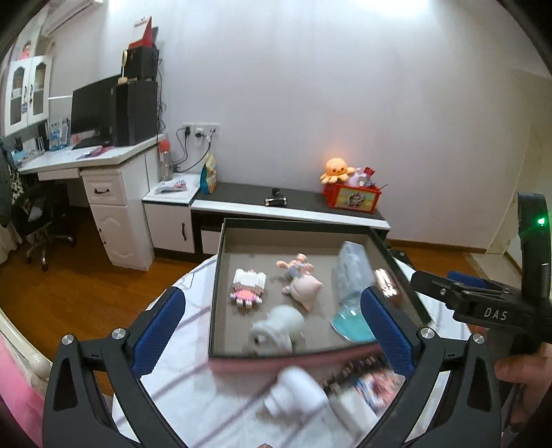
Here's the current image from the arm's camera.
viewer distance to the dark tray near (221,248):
12.2 in
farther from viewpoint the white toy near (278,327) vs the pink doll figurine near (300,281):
the pink doll figurine
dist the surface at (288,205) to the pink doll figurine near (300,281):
37.7 in
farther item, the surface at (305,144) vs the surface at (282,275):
the surface at (305,144)
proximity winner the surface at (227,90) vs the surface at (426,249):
the surface at (227,90)
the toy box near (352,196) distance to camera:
48.5 in
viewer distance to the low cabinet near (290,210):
46.0 in
